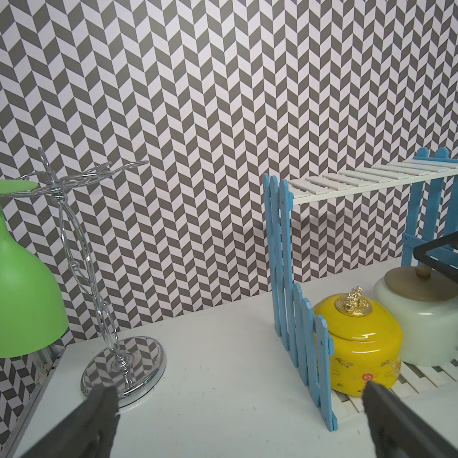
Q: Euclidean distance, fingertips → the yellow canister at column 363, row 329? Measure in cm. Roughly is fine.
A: about 31 cm
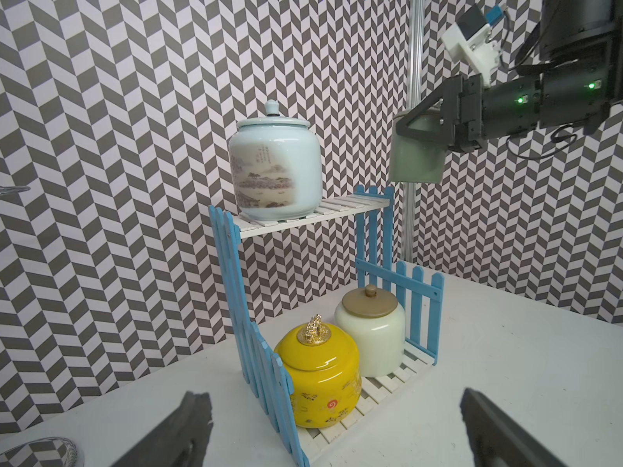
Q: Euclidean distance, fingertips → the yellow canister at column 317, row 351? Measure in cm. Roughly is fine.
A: about 28 cm
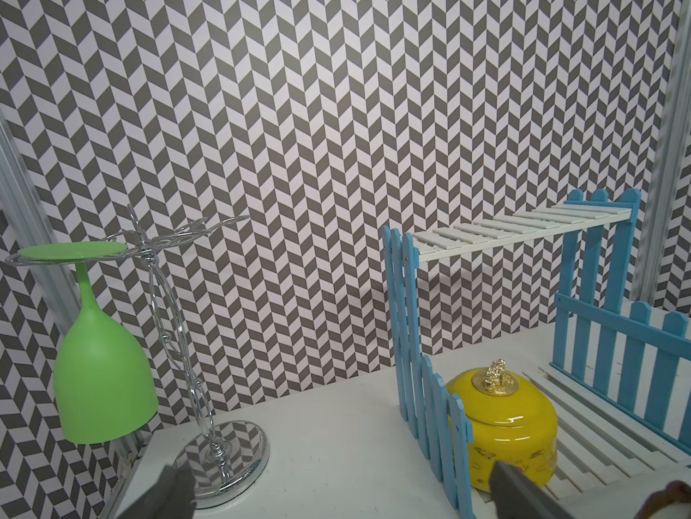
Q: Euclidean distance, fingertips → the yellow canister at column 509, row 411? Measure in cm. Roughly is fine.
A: about 32 cm
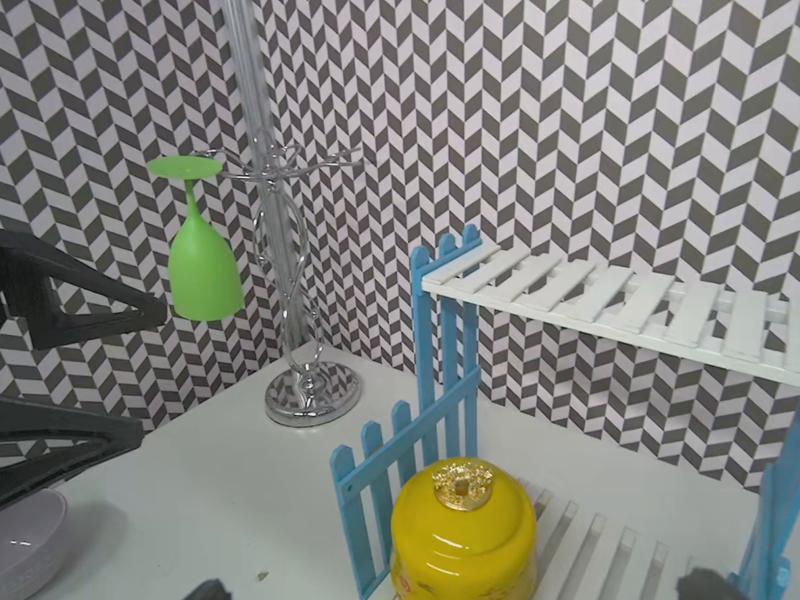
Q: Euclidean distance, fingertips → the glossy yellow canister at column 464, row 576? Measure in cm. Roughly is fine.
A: about 28 cm
